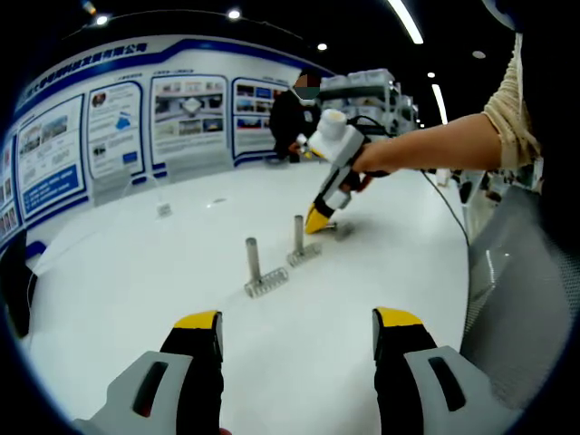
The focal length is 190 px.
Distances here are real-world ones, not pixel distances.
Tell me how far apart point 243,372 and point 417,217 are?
0.472 metres

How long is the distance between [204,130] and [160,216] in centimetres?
195.3

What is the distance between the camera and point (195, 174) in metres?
1.010

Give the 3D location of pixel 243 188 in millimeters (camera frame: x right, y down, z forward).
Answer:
(-178, -119, 662)

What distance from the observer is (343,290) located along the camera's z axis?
205 mm

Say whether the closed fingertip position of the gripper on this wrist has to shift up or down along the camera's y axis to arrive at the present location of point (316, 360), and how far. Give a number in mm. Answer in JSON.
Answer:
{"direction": "down", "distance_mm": 53}

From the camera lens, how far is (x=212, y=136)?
1.980 m

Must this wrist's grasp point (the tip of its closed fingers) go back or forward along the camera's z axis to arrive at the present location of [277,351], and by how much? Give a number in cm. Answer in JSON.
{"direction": "forward", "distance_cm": 2.0}

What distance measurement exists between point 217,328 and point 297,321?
3.98 inches

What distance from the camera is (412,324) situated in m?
0.076

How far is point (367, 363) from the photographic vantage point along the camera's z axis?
117 mm

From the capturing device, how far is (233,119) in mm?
2076

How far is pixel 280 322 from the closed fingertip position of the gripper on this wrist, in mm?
64

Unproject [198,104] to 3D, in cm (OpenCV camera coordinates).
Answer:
(-108.3, -135.1, 170.8)

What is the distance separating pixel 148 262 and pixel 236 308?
0.187m

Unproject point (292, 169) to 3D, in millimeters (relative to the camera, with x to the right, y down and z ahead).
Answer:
(-7, -298, 1062)

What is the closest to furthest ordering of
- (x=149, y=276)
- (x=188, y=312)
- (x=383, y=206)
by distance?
(x=188, y=312) → (x=149, y=276) → (x=383, y=206)

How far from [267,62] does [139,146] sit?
202.5 centimetres

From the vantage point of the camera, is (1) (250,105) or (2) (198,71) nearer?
(2) (198,71)

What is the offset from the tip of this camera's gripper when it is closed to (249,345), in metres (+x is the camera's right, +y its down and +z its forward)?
(-0.041, 0.048, 0.023)

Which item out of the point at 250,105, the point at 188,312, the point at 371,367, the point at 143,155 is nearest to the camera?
the point at 371,367

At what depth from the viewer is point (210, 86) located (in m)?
1.700

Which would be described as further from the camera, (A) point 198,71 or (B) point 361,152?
(A) point 198,71

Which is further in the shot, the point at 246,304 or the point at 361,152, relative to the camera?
the point at 361,152

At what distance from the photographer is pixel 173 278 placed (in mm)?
214

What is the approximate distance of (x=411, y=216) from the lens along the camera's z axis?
0.410 meters

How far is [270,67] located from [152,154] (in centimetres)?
197.0
